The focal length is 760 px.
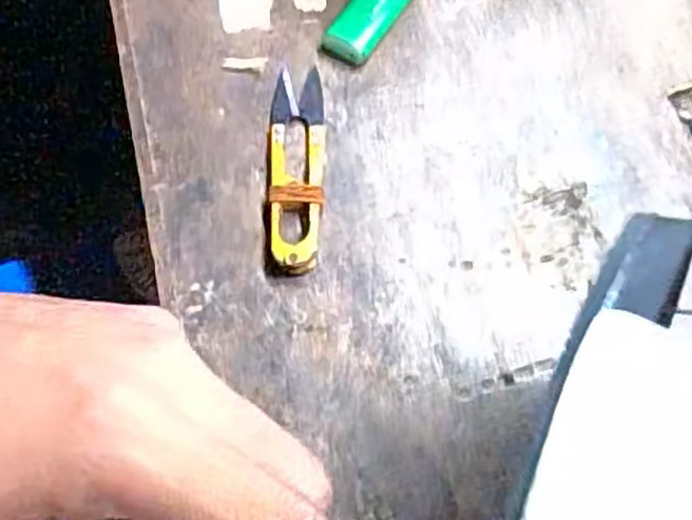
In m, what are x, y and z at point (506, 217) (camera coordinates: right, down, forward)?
(0.069, -0.019, 0.327)

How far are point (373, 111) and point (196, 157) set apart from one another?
0.083m

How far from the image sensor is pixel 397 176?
33.2cm

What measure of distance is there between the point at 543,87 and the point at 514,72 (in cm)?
1.6

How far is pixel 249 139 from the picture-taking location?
0.335 m

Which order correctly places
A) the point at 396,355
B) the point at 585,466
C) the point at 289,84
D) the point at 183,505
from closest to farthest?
the point at 183,505 → the point at 585,466 → the point at 396,355 → the point at 289,84

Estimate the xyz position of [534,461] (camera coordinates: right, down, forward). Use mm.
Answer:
(45, 48, 191)

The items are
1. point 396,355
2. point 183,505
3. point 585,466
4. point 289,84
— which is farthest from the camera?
point 289,84

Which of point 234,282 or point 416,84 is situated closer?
point 234,282

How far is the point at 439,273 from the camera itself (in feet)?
1.038

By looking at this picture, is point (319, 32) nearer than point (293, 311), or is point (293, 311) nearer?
point (293, 311)

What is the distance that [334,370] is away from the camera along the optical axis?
11.80 inches

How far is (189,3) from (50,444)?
0.260m

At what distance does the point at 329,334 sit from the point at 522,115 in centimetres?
13.8

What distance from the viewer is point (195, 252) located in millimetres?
312

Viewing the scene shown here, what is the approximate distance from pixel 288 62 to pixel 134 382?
21.7cm

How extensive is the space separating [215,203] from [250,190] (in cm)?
1.6

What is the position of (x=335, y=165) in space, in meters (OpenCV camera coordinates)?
(-0.004, -0.042, 0.330)

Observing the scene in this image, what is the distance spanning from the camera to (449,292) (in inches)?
12.35

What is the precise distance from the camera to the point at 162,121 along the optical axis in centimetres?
33.9

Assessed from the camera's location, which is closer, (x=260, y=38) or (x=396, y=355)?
(x=396, y=355)

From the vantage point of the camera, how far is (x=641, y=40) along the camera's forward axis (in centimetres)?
36.4

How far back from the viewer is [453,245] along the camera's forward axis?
0.322 m
